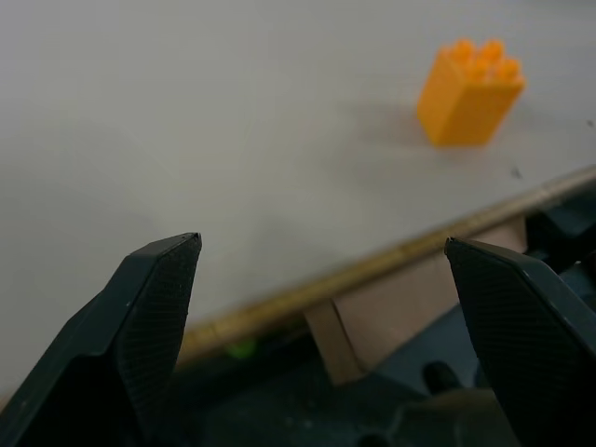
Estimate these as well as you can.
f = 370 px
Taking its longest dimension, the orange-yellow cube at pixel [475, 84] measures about 5.7 centimeters.
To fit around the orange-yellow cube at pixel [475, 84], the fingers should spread 3.9 centimeters.
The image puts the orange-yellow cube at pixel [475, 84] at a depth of 15.3 centimeters.
